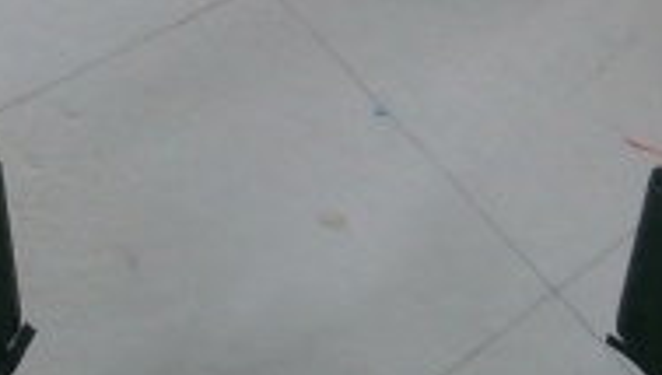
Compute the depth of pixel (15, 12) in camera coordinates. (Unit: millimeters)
162 mm
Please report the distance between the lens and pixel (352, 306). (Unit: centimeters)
13.7 cm
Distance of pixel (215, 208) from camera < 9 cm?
No
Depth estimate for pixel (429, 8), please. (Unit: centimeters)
17.8 cm
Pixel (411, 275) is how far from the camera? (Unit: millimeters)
142 mm
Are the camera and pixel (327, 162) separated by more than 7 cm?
Yes
